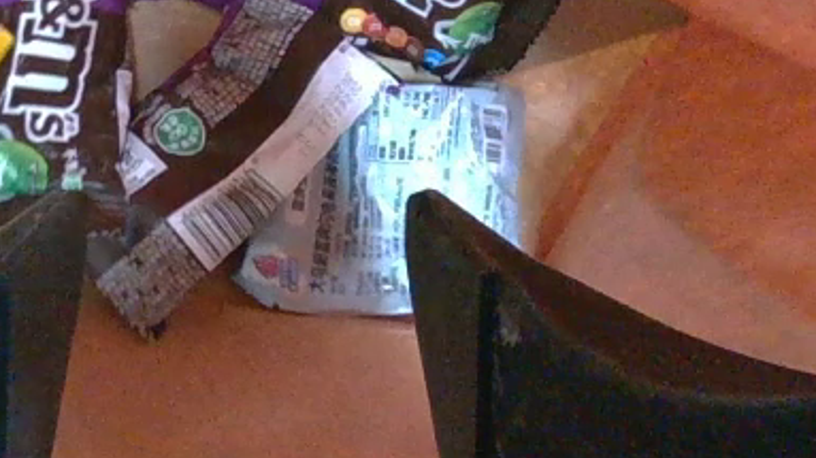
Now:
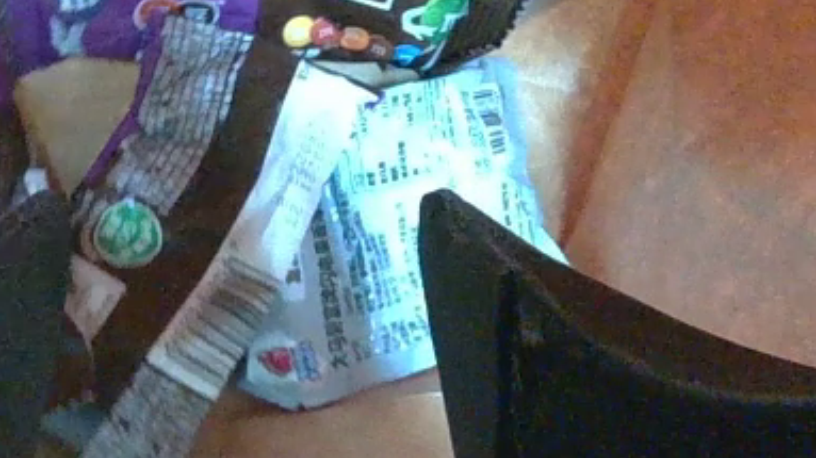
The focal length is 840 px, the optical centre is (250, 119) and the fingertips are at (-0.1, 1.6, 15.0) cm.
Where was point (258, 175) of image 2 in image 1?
[288, 115]
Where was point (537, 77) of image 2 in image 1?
[543, 113]
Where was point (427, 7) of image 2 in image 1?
[455, 21]
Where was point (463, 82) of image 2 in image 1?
[477, 96]
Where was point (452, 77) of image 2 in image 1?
[469, 90]
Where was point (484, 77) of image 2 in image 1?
[496, 99]
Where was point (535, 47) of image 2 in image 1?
[547, 88]
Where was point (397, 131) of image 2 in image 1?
[412, 120]
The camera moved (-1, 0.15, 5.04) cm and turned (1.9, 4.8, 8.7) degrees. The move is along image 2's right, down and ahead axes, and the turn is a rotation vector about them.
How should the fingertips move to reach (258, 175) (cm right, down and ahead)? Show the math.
Same point in image 1: (288, 115)
Lens distortion: small
Without the rotation = (288, 115) rotated by (-1.9, -4.8, -8.7) degrees = (219, 142)
Disparity in x = 219 − 258 = -39 px
Pixels from centre = 219 − 250 = -31 px
Depth = (focal length × move right − pixels from centre × move ahead) ÷ disparity = (840 × (-1) − (-31) × 5.04) ÷ (-39) = (-840 − (-156.24)) ÷ (-39) = -683.76 ÷ (-39) = 17.5 cm
Right of the camera = (x − centre x) × depth ÷ focal length = (258 − 250) × 17.5 ÷ 840 = 0.2 cm
Down from the camera = (y − centre y) × depth ÷ focal length = (175 − 119) × 17.5 ÷ 840 = 1.2 cm
From the fingertips = (right, down, depth) − fingertips = (0.2, 1.2, 17.5) − (-0.1, 1.6, 15.0) = (0.3, -0.4, 2.5) cm
Between the fingers? no
